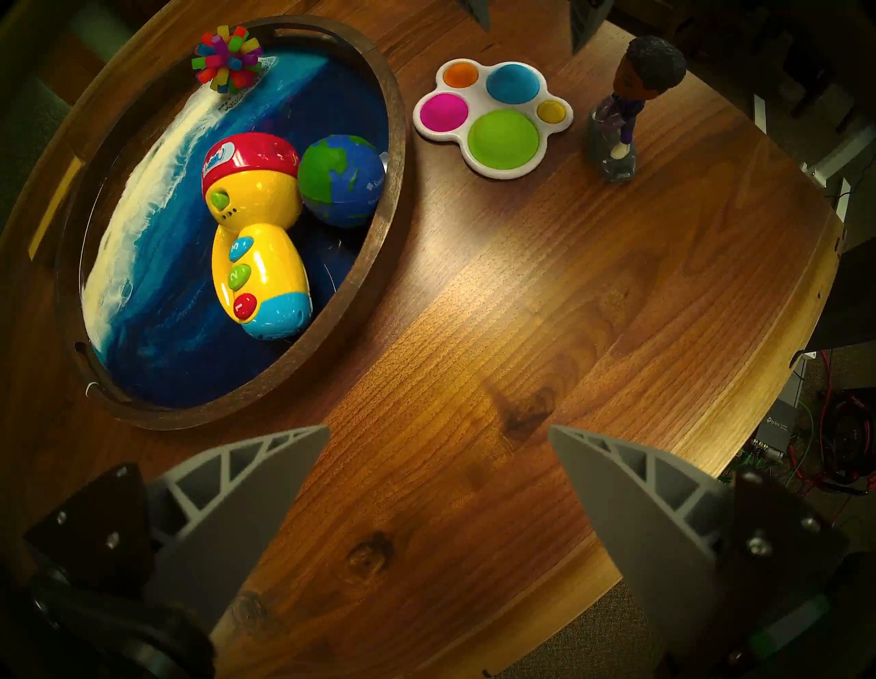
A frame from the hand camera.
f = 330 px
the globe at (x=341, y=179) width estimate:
5.8 cm
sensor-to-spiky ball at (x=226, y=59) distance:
26.1 cm
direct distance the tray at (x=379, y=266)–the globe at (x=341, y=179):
6.3 cm
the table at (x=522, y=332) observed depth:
25.5 cm
